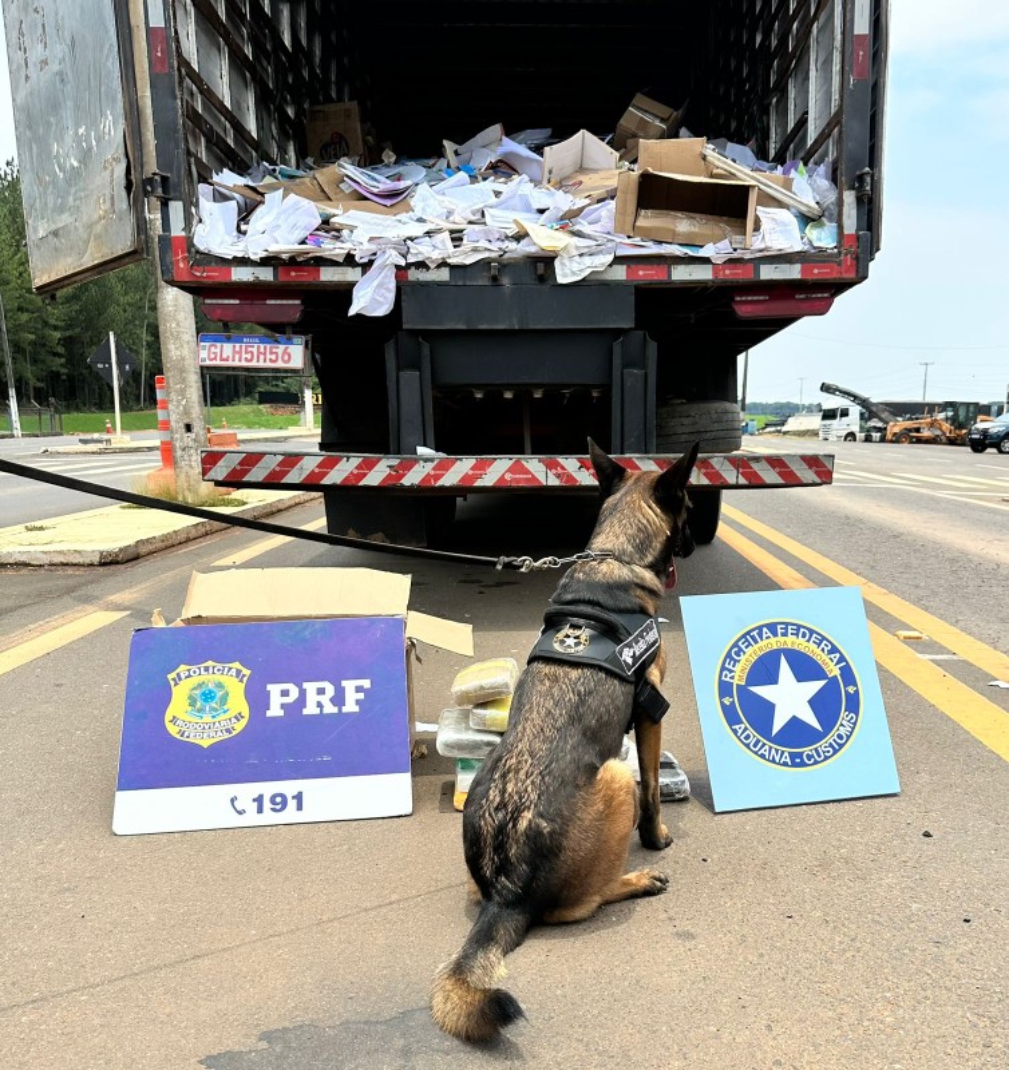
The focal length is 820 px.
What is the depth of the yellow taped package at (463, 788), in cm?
274.2
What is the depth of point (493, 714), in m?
2.768
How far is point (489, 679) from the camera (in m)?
2.783
